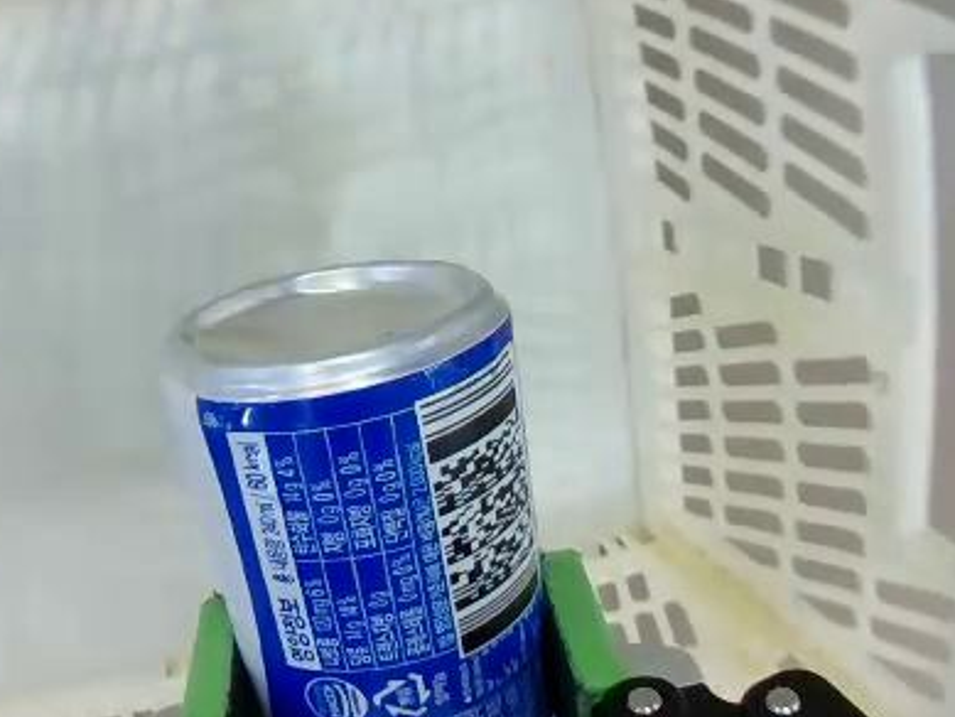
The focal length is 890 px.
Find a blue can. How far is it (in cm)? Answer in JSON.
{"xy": [342, 396], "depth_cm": 10.1}
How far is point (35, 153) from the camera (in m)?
0.241
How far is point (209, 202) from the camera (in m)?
0.256
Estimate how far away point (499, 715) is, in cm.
11.7
